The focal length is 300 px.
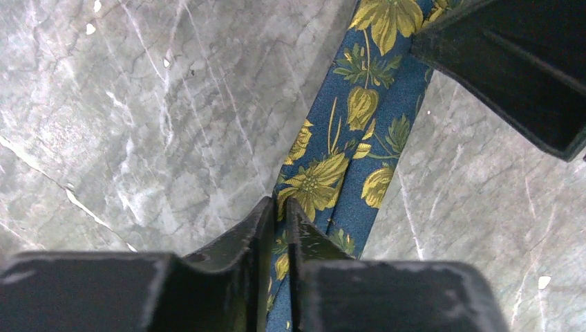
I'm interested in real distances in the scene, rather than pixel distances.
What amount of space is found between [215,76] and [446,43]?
0.10m

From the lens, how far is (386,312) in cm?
3.1

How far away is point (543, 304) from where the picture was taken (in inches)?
8.06

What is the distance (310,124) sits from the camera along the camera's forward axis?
0.14m

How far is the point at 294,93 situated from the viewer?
0.500 ft

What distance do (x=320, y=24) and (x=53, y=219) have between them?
170 mm

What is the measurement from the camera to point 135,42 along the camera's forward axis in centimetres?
13.9

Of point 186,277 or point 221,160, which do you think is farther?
point 221,160

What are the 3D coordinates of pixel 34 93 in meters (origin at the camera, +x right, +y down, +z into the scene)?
(-0.121, -0.035, 0.139)

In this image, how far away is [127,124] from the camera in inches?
5.79

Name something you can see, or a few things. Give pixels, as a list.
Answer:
- floral tie [366, 131]

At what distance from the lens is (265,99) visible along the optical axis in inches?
5.97

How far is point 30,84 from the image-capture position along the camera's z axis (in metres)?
0.14

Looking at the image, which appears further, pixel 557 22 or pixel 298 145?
pixel 298 145

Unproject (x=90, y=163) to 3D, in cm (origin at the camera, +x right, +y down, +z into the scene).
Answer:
(-10.2, -0.2, 15.0)

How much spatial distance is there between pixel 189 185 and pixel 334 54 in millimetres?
101

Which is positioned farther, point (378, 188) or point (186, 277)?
point (378, 188)

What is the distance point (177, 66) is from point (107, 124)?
0.148 feet
